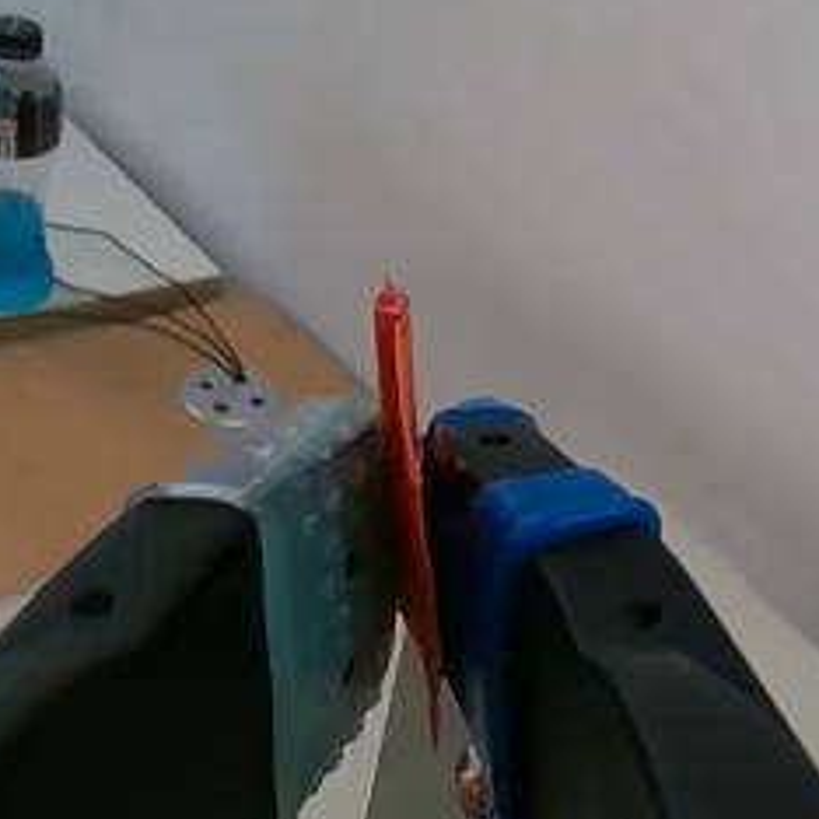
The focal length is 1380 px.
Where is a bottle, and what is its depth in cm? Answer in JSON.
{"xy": [12, 92], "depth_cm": 96.0}
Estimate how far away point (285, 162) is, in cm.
109.8
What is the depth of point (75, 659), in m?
0.08
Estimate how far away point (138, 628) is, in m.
0.09
